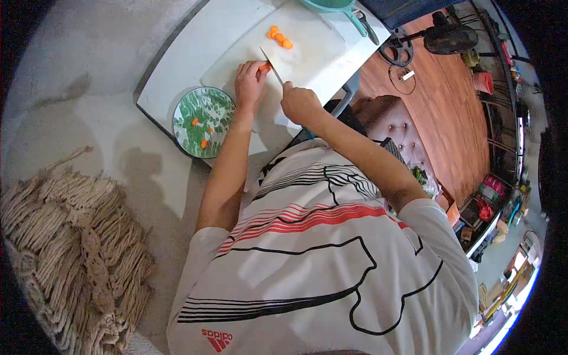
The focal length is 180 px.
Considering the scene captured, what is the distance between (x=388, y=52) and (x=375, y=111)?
729 mm

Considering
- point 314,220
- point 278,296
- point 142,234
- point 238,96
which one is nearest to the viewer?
point 278,296

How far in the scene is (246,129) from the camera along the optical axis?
423mm

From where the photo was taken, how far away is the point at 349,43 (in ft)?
1.391

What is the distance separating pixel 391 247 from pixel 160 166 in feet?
1.769

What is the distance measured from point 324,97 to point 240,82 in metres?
0.253

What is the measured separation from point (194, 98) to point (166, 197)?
296 mm

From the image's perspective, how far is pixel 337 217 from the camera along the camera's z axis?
8.44 inches

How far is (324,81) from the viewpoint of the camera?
48.1 cm

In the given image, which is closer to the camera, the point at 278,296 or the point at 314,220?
the point at 278,296

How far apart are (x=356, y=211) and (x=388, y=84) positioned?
5.055 ft

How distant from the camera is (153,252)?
0.236 metres

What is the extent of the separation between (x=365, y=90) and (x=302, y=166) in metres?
1.351

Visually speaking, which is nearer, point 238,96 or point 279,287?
point 279,287

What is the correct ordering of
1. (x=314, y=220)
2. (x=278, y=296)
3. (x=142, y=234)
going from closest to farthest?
(x=278, y=296) < (x=314, y=220) < (x=142, y=234)

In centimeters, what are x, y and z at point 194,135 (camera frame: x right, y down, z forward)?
(-25.4, -12.1, 52.5)

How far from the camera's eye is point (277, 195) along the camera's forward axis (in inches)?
11.20

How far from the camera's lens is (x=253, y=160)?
54.1cm

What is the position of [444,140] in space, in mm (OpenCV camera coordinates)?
(1897, -377, 1323)

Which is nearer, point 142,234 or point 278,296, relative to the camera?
point 278,296

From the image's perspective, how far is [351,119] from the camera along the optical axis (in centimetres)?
108.6

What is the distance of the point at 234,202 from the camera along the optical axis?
36.6 centimetres

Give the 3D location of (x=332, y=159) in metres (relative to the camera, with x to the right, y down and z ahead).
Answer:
(0.111, -0.030, 0.341)
